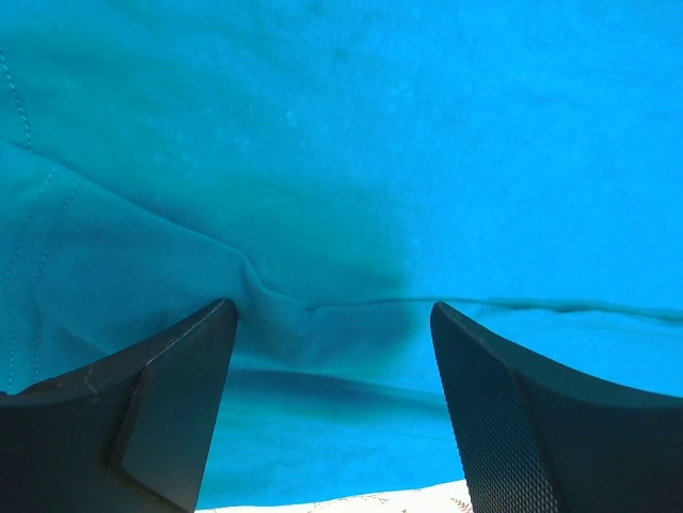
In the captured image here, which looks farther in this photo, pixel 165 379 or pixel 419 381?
pixel 419 381

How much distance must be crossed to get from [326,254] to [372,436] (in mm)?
99

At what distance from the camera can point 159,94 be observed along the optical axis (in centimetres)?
11.8

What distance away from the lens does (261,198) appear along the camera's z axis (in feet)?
0.452

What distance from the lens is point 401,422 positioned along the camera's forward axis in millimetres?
197

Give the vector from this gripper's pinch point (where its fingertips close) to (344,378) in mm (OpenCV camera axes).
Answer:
(6, 32, 29)

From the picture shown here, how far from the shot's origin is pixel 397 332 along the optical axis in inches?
6.79

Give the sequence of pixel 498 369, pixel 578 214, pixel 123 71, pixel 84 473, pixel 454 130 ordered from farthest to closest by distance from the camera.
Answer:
pixel 578 214
pixel 454 130
pixel 123 71
pixel 498 369
pixel 84 473

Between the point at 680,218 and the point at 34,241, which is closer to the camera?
the point at 34,241

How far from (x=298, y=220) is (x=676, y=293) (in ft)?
0.653

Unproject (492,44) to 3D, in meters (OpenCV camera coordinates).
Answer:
(0.052, -0.070, 0.135)

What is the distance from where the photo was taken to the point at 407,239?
0.517 feet

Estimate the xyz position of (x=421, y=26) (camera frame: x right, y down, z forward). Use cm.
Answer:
(2.7, -7.2, 12.7)

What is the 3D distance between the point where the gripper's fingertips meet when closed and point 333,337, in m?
0.020

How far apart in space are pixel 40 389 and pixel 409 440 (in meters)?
0.173

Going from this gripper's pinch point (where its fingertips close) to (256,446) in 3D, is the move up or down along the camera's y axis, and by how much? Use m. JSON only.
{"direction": "down", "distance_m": 0.064}

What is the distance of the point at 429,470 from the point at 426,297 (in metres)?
0.109

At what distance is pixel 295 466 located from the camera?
19.5 centimetres

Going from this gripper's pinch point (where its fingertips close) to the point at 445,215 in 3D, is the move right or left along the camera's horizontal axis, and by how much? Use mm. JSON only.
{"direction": "right", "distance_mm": 44}

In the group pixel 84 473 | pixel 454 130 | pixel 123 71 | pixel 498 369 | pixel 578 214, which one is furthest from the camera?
pixel 578 214

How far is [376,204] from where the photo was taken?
149mm

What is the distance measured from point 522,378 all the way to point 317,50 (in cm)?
10.3

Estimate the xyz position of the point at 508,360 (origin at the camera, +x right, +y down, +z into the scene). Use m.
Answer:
(0.038, 0.021, 0.089)

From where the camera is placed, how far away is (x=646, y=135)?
16.3 cm

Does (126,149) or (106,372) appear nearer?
(106,372)

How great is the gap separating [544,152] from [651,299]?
11.2cm

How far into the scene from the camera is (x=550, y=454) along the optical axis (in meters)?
0.066
